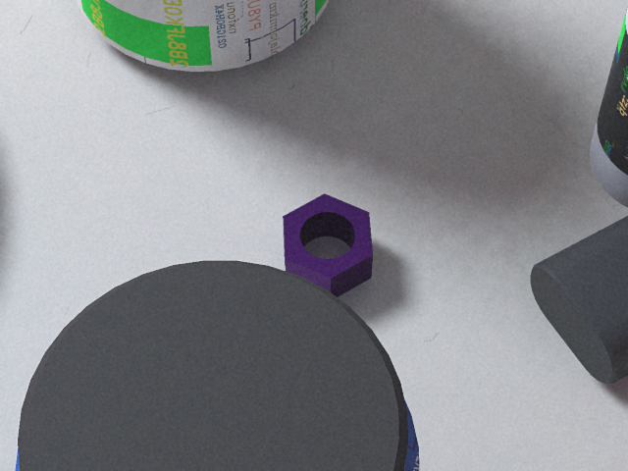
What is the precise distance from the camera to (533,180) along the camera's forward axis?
47.4cm

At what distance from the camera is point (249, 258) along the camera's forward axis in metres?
0.459

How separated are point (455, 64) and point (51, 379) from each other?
0.222 m

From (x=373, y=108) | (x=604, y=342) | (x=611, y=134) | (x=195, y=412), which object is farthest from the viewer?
(x=373, y=108)

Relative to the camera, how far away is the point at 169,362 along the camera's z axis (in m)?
0.323

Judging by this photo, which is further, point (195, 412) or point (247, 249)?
point (247, 249)

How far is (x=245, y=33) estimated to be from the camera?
1.568ft

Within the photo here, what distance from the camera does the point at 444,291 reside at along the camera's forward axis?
0.453m

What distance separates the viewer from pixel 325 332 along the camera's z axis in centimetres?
32.7

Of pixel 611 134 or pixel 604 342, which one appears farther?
pixel 611 134

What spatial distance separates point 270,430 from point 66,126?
199 mm

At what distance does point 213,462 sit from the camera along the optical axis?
311 millimetres

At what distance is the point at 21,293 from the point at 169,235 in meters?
0.048

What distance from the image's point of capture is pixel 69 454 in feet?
1.022

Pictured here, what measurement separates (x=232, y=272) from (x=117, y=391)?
0.122ft

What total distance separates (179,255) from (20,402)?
0.065 metres

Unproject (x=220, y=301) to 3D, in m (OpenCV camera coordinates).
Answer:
(-0.020, 0.014, 0.331)

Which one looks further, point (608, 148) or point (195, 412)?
point (608, 148)

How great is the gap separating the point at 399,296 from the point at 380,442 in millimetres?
141

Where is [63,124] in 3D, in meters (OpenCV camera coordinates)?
(-0.080, -0.035, 0.485)

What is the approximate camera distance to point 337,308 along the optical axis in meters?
0.330

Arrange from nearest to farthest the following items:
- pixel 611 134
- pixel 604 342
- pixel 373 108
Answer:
pixel 604 342, pixel 611 134, pixel 373 108

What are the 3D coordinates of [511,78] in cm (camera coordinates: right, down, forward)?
(6.4, -5.1, 49.6)
